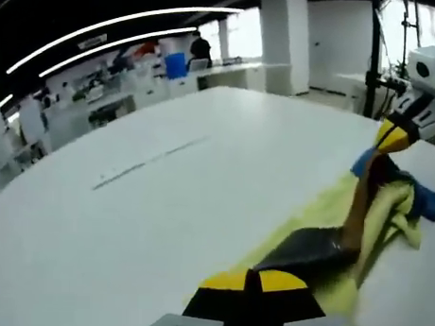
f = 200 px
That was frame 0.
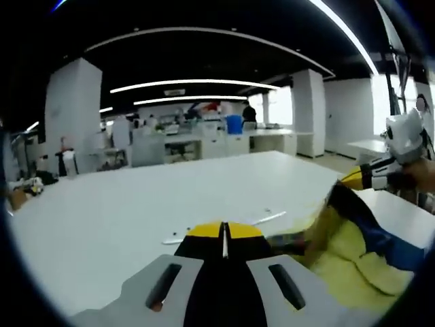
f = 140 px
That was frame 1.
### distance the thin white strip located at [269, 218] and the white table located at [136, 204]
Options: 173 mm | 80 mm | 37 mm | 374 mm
374 mm

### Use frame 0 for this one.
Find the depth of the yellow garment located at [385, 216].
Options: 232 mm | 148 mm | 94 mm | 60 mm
148 mm

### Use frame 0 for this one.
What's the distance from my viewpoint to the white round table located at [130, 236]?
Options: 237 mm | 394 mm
237 mm

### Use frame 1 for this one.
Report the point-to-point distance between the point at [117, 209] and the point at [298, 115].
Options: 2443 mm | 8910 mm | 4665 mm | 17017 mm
4665 mm

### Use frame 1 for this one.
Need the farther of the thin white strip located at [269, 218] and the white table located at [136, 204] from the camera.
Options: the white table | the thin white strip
the white table

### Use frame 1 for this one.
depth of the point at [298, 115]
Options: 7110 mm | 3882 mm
3882 mm

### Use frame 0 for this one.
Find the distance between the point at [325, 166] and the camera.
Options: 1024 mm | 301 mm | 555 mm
301 mm

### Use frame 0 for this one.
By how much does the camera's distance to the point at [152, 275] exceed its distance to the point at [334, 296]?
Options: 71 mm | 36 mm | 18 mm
71 mm

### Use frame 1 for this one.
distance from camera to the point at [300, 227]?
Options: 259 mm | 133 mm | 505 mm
259 mm

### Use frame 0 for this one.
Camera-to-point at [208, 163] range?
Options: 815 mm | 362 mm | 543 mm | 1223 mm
362 mm

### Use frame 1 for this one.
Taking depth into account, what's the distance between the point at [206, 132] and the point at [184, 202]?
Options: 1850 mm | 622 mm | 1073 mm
1850 mm

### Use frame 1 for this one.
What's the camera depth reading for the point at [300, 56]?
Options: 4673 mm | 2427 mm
2427 mm

